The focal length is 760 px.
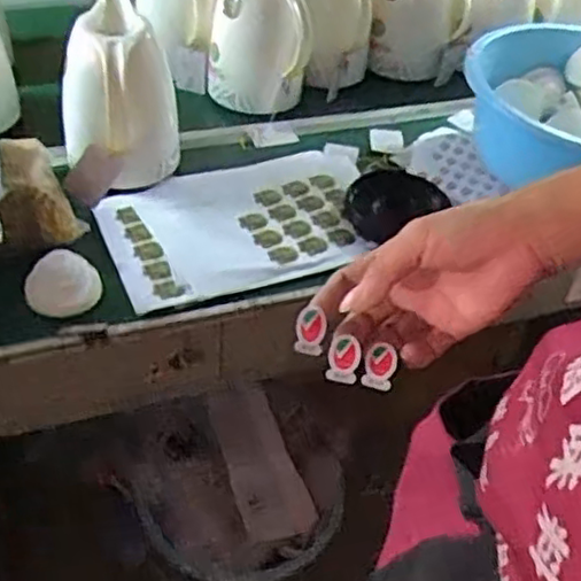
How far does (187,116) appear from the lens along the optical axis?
1313 mm

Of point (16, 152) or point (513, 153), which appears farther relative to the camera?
point (513, 153)

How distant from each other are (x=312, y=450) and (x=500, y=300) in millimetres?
923

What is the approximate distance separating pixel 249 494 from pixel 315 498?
11.7 cm

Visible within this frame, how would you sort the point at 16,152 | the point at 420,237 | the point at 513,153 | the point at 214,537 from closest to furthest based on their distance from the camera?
the point at 420,237
the point at 16,152
the point at 513,153
the point at 214,537

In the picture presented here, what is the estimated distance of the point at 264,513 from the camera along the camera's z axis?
1.338 m

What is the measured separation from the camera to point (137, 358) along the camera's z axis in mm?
904

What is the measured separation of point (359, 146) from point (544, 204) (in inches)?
28.76

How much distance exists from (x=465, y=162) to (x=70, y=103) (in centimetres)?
56.9

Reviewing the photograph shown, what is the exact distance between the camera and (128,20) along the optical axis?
991 millimetres

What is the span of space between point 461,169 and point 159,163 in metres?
0.436

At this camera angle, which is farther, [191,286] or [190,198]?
[190,198]

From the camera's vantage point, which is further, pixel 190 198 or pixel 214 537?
pixel 214 537

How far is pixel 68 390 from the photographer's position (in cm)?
90.4

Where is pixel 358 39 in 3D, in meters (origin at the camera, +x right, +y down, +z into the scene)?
(0.113, -0.415, 1.271)

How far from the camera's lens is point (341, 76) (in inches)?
50.72

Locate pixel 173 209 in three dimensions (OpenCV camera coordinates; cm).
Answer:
(-15.3, -10.6, 100.6)

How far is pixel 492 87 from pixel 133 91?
21.28 inches

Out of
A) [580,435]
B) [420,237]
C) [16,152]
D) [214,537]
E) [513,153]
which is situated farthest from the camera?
[214,537]

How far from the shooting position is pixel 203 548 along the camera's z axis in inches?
51.79

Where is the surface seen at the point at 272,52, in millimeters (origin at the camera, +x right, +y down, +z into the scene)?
(-27, -360, 1159)

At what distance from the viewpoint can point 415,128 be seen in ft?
4.005

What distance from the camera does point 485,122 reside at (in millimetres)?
1165
